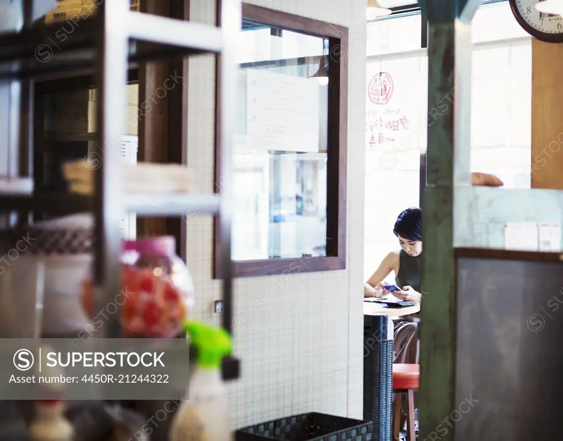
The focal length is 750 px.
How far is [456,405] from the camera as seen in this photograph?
2.26 meters

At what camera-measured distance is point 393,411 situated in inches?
188

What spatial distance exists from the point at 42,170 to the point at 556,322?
1.61 m

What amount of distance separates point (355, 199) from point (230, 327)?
1764 millimetres

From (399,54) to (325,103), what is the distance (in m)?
3.85

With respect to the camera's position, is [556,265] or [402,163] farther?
[402,163]

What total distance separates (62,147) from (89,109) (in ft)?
1.20

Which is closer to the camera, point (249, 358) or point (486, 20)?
point (249, 358)

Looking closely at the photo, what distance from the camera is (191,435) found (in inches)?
49.6

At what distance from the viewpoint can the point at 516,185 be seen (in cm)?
556

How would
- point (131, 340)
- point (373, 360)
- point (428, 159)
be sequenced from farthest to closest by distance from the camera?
point (373, 360) → point (428, 159) → point (131, 340)

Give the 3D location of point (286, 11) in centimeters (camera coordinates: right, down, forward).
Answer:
(2, -77, 277)

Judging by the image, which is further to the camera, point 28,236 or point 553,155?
point 553,155

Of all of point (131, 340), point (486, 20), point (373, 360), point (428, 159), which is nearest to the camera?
point (131, 340)

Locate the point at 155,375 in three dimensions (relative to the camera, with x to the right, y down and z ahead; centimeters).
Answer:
(-23, 28, 135)

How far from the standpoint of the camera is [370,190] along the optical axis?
6.79 metres

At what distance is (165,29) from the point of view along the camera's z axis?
1250 mm

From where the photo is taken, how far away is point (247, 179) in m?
2.71

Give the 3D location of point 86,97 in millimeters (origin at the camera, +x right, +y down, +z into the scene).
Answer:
(-679, -430, 2625)

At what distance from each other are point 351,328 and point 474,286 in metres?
0.92

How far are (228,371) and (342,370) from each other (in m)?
1.83

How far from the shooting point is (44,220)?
1.62 m

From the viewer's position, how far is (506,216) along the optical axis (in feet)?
7.80
